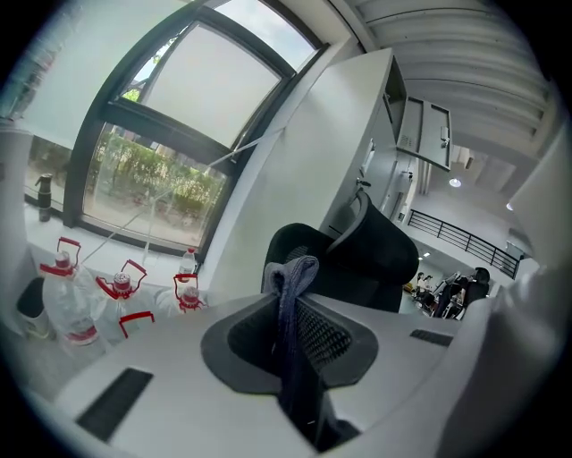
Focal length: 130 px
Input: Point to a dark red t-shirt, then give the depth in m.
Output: not in frame
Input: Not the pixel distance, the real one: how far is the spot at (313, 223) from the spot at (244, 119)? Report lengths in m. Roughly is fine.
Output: 0.96 m
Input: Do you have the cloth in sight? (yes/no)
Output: yes
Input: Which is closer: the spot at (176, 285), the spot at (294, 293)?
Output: the spot at (294, 293)
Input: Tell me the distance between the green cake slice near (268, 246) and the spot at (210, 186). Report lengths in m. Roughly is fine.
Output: not visible
